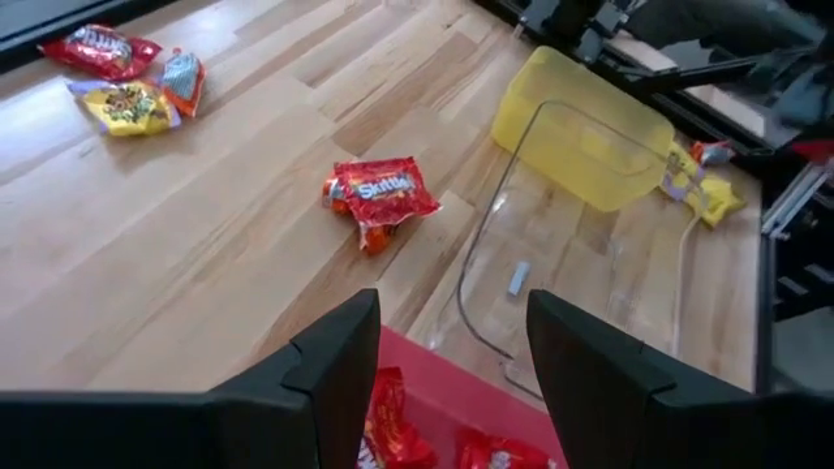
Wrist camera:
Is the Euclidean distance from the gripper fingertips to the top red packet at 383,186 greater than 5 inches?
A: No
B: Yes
B: Yes
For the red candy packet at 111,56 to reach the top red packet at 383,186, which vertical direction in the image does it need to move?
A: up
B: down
B: down
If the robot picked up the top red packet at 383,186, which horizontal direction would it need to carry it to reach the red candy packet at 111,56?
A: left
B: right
A: left
